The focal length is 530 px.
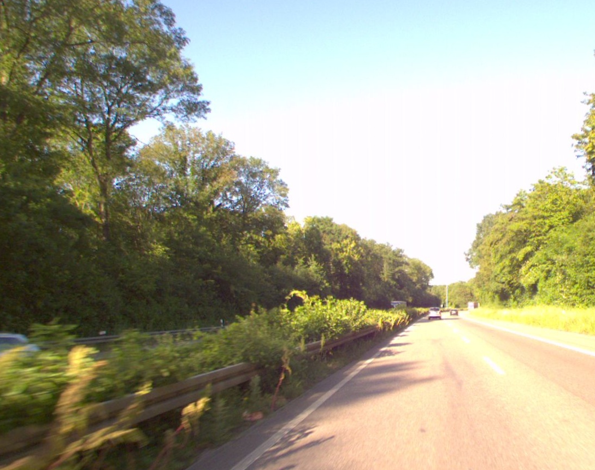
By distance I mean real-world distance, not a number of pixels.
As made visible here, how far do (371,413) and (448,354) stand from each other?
9.86 meters

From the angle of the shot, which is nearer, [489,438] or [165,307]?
[489,438]

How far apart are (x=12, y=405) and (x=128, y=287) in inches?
1365

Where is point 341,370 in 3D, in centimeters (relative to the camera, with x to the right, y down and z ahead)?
(116, 336, 1323)

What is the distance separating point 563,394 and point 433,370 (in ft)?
14.5

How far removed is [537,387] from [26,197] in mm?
25431

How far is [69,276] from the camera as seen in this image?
3372cm

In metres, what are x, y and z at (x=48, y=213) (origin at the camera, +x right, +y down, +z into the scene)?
(-11.17, -0.74, 29.19)

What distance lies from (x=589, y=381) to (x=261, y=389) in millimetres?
6470

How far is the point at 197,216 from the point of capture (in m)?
53.9

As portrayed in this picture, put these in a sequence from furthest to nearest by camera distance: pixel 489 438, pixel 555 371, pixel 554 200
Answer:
1. pixel 554 200
2. pixel 555 371
3. pixel 489 438

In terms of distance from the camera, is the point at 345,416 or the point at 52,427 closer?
the point at 52,427

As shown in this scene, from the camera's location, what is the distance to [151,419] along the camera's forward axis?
6297mm

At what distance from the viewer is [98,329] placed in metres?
33.0

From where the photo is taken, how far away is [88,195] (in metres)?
64.0

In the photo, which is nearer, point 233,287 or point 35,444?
point 35,444

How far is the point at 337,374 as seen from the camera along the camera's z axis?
40.7 feet

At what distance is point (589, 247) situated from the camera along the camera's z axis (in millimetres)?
34291

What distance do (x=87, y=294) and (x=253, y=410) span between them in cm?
2731

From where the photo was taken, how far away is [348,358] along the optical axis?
15921 millimetres

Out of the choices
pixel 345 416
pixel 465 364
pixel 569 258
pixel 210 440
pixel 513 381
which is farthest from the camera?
pixel 569 258

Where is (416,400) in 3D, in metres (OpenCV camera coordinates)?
(1.94, 2.66, 8.23)

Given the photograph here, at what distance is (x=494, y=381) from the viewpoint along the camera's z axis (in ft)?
32.5
